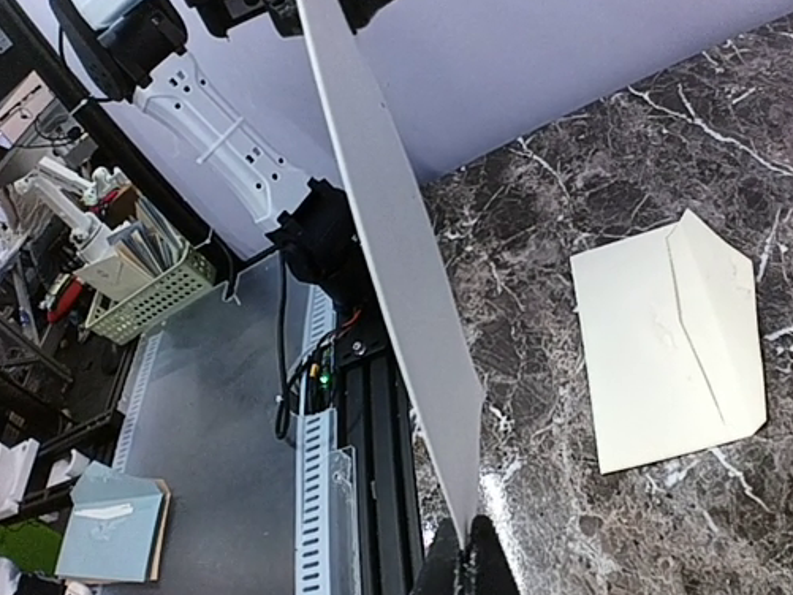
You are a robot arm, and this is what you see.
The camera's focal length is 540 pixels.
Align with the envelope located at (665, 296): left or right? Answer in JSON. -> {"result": "right"}
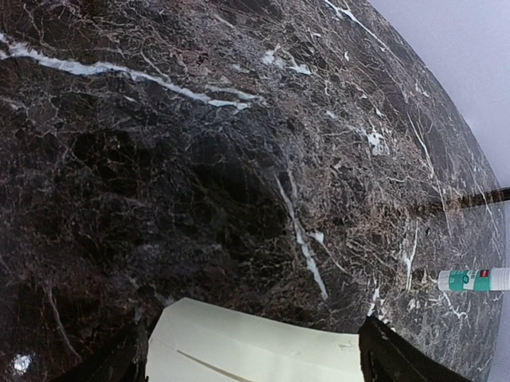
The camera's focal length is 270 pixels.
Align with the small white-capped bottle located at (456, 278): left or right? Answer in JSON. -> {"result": "right"}
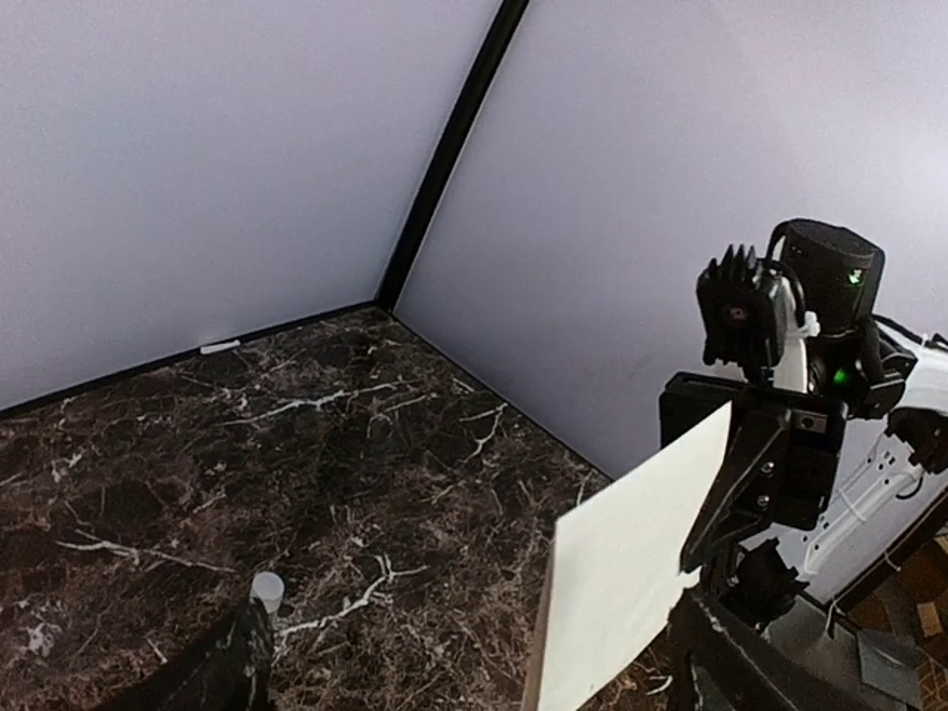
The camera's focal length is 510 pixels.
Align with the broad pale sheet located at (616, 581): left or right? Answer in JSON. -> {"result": "right"}
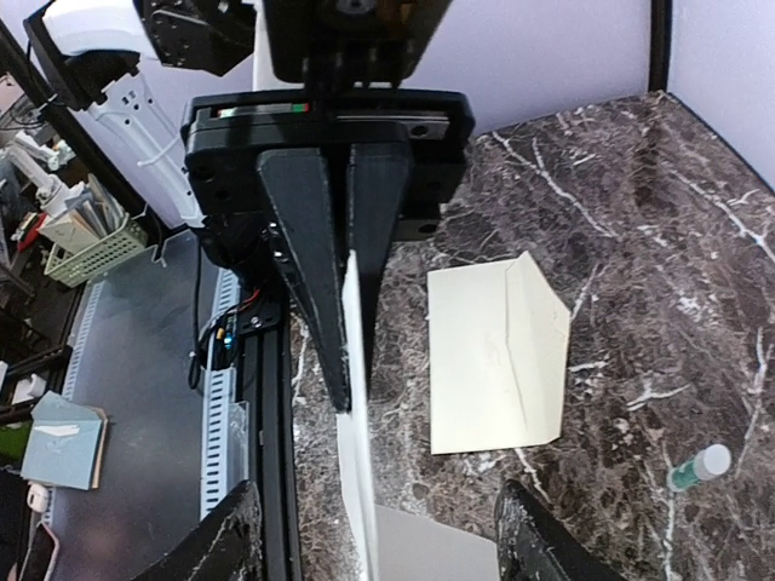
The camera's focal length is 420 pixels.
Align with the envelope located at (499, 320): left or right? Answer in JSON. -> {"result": "right"}
